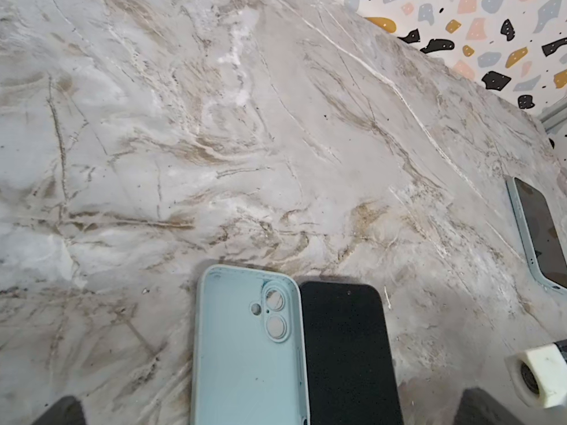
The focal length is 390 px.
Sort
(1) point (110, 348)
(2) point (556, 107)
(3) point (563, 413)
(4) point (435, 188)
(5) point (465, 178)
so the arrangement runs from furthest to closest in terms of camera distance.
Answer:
(2) point (556, 107)
(5) point (465, 178)
(4) point (435, 188)
(3) point (563, 413)
(1) point (110, 348)

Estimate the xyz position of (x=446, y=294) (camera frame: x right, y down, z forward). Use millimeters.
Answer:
(159, 75, 389)

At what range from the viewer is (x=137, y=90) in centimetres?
29.6

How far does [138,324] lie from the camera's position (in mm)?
227

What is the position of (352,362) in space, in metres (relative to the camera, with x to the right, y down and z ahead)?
(0.048, 0.100, 0.285)

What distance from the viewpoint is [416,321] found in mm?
352

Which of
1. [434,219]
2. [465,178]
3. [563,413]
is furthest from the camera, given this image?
[465,178]

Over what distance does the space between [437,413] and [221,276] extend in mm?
205

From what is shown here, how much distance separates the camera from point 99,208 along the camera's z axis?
0.243 meters

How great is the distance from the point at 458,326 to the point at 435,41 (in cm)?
46.3

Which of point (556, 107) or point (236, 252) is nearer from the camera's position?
point (236, 252)

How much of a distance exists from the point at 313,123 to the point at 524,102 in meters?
0.597

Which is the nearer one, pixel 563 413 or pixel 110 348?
pixel 110 348

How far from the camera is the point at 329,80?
0.444 m

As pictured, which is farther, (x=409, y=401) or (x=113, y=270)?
(x=409, y=401)

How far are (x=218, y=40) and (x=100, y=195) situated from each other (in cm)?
19.8

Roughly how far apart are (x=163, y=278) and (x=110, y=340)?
0.045m

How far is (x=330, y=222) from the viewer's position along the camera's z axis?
0.347 metres

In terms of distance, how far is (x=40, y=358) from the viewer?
0.196m

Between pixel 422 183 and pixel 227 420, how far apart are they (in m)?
0.325

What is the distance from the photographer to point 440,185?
47.0 cm

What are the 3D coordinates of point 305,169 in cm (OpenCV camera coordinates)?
(2.0, -3.7, 35.8)

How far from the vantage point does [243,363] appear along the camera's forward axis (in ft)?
0.824
